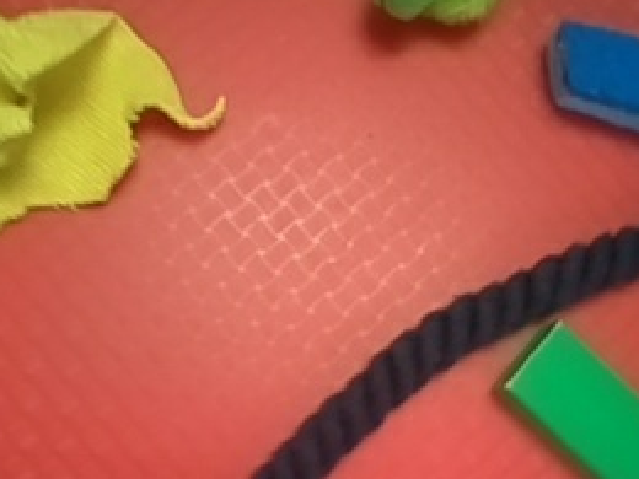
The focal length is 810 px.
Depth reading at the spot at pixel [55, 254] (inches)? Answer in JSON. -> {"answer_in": 10.3}
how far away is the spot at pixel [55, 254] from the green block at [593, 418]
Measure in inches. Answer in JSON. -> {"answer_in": 7.1}
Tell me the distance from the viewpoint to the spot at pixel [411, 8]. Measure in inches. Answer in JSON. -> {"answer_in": 10.6}
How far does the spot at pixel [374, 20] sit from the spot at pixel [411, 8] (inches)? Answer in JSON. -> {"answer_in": 1.0}
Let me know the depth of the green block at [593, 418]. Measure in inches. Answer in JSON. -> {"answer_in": 10.0}
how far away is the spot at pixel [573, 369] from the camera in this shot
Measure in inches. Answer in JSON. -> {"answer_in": 10.1}
